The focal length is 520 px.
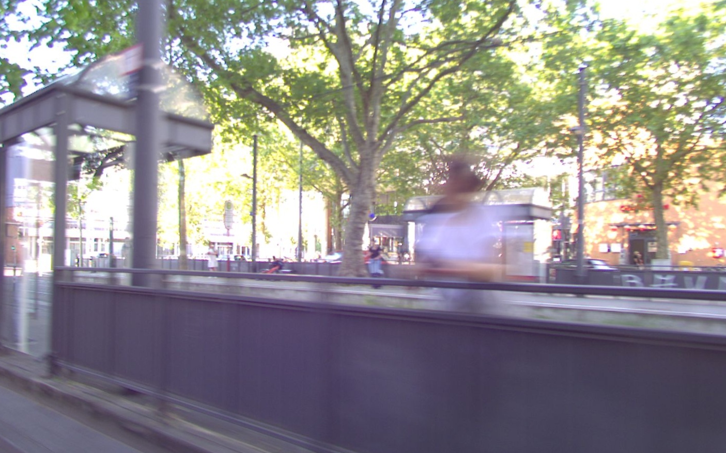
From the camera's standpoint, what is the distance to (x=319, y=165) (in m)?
40.5

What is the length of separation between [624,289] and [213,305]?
38.8 ft

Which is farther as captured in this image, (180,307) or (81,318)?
(180,307)

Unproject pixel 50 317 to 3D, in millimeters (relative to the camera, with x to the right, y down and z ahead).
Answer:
(-5059, 1427, 7830)

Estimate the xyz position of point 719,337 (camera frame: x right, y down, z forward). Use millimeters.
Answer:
(5833, 1803, 9145)

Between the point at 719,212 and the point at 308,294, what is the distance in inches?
1809

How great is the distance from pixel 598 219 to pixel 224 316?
48787 millimetres

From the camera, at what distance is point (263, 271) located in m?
2.80

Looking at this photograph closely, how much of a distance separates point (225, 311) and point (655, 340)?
8.41 metres

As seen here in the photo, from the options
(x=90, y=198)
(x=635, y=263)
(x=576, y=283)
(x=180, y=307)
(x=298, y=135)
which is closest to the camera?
(x=576, y=283)

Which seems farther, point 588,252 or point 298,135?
point 588,252

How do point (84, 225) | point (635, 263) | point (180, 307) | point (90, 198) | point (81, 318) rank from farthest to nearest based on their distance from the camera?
point (90, 198) → point (84, 225) → point (635, 263) → point (180, 307) → point (81, 318)

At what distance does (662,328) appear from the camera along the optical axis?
9.91 metres

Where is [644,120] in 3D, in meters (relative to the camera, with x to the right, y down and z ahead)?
(12.11, -4.47, 24.07)

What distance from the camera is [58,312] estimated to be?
8443 millimetres

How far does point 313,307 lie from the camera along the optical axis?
12906 mm

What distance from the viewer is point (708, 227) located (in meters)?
47.9

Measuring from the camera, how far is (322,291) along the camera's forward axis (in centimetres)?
1485

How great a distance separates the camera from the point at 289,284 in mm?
17184

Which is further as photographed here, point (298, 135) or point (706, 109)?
point (706, 109)

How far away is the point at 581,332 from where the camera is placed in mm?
8161

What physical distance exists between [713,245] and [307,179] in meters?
35.6

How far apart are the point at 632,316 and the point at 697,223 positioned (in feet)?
145
